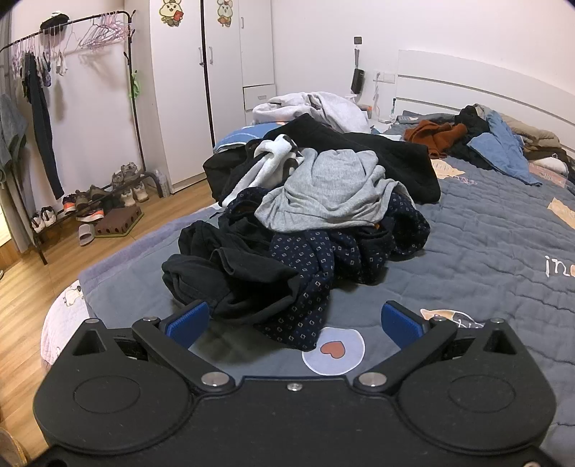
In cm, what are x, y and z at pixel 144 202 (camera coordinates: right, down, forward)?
(-110.0, -24.7, 172.0)

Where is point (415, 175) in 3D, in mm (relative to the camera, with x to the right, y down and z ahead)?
(271, -136, 556)

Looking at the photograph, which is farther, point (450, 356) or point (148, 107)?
point (148, 107)

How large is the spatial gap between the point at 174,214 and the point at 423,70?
73.14 inches

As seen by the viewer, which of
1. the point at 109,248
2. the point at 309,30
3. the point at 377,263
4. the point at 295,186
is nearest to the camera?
the point at 377,263

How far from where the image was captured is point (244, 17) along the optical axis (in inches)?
62.65

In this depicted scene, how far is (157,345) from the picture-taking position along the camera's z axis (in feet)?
0.232

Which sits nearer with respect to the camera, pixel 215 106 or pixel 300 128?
pixel 300 128

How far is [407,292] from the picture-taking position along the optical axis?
0.341 metres

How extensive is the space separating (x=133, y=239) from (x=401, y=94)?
192.6 cm

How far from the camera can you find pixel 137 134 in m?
1.648

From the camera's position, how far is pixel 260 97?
82.35 inches

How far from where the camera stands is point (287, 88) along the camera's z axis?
212.5 cm

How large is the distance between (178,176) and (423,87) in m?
1.790

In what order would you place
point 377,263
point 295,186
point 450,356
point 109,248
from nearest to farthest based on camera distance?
point 450,356 → point 377,263 → point 295,186 → point 109,248

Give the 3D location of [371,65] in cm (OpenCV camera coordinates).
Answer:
(54.7, -123.8, 160.9)

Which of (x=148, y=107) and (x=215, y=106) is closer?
(x=148, y=107)

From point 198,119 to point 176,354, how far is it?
6.398ft

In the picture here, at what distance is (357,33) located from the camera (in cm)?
152.1

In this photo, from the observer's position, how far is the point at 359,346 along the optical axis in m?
0.279

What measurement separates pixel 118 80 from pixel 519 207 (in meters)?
2.383

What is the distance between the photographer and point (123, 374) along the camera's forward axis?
52 millimetres

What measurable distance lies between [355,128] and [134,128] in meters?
1.655
